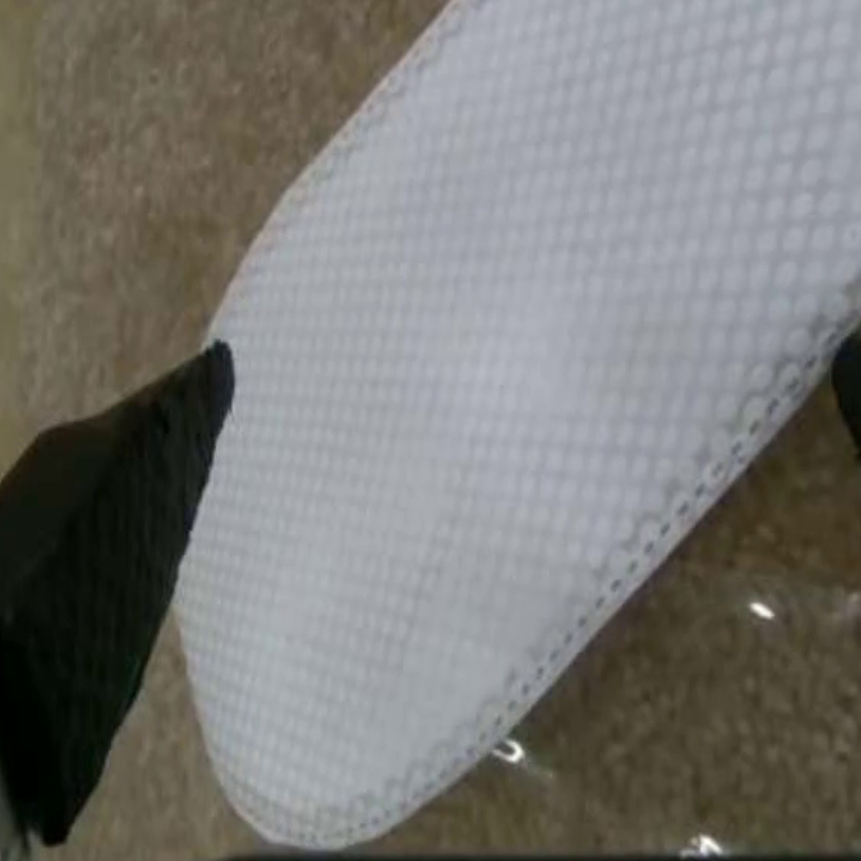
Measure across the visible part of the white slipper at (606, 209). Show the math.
Physical span ≈ 10.0 cm
Opposite edges: (423, 35), (805, 399)
Apparent span = √((805 - 423)² + (399 - 35)²) = 528 px
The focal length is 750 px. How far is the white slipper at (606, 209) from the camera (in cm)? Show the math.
Distance = focal length · physical span / apparent span = 750 · 10.0 / 528 = 14.2 cm
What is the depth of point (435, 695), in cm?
15.4
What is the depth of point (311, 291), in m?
0.180
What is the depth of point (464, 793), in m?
0.159
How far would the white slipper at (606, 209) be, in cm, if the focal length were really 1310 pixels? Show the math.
Distance = focal length · physical span / apparent span = 1310 · 10.0 / 528 = 24.8 cm
